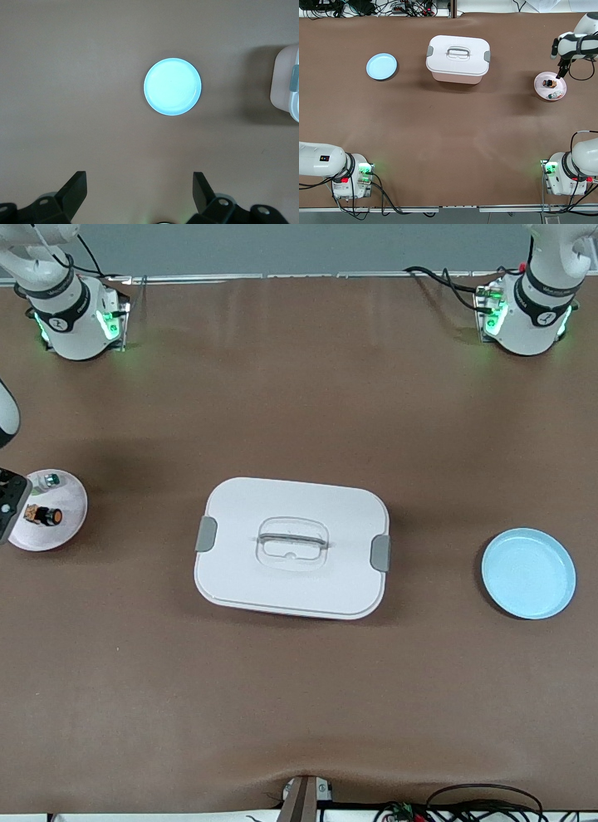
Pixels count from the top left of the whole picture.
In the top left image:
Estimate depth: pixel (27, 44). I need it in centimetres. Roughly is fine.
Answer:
61 centimeters, roughly.
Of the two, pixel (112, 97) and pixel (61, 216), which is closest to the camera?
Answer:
Looks like pixel (61, 216).
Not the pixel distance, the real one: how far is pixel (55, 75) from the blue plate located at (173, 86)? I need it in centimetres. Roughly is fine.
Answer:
Estimated: 41 centimeters.
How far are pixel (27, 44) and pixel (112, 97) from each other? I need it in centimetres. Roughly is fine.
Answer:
My estimate is 34 centimeters.
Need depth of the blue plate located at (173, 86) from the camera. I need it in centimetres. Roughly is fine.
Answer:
I'd say 60 centimeters.
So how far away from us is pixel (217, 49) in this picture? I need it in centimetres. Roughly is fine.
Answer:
Approximately 58 centimeters.
